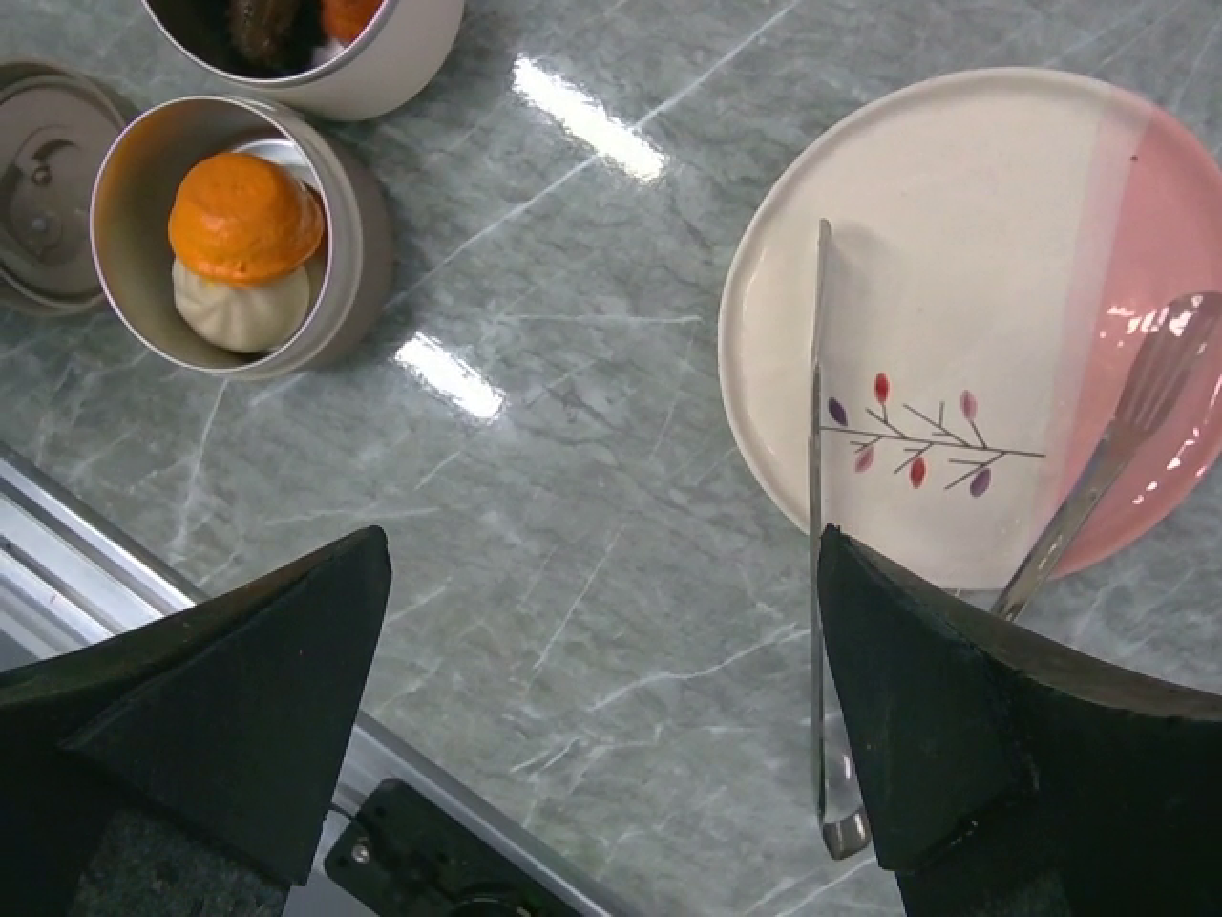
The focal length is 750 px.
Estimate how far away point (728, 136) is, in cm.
31.8
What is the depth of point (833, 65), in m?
0.307
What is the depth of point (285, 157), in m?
0.338
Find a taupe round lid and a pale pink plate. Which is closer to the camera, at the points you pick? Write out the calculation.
Taupe round lid: pixel (62, 123), depth ≈ 35.7 cm
Pale pink plate: pixel (1016, 211), depth ≈ 29.9 cm
Compare the depths: 29.9 < 35.7
Answer: pale pink plate
